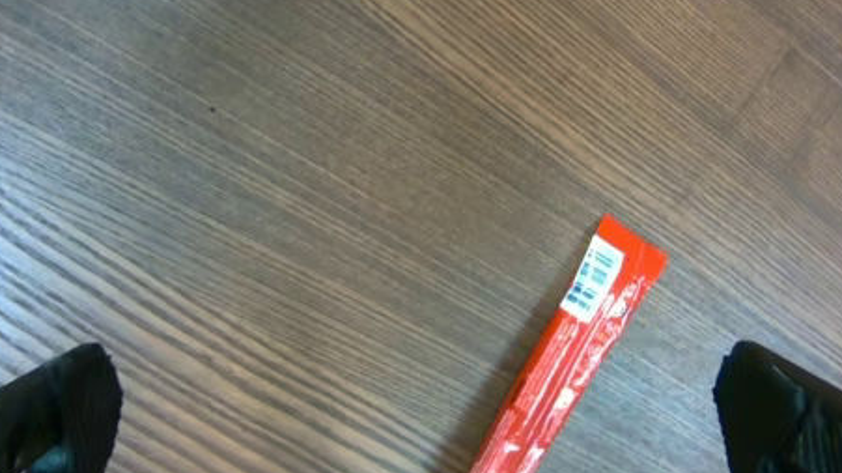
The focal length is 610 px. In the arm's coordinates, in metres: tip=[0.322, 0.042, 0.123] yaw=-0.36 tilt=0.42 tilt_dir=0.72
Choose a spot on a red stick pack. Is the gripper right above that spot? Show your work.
Red stick pack: at (620, 266)
Going straight down, the gripper lands at: (345, 218)
Gap right in the picture ≈ 0.113 m
Gap up in the picture ≈ -0.023 m
Picture right, in the arm's axes = (cos(yaw), sin(yaw)) = (cos(-0.36), sin(-0.36)) = (0.936, -0.352)
Picture up, in the arm's axes = (-sin(yaw), cos(yaw)) = (0.352, 0.936)
Move = gap right × picture right + gap up × picture up = 0.113 × (0.936, -0.352) + (-0.023) × (0.352, 0.936) = (0.098, -0.061) m
New position = tip + move = (0.322, 0.042) + (0.098, -0.061) = (0.420, -0.019) m
Distance to move = √(0.098² + (-0.061)²) = 0.115 m
Lined up (within 0.02 m)? 0.115 ≥ 0.02, so no
